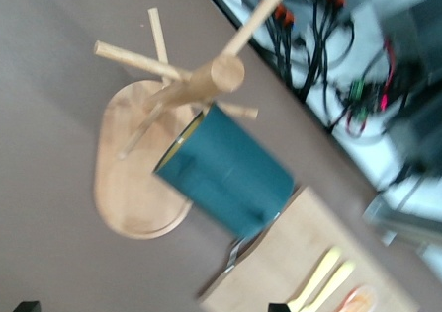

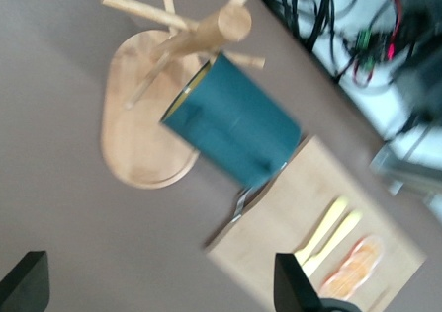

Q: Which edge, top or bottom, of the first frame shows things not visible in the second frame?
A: top
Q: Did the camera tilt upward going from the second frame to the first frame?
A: yes
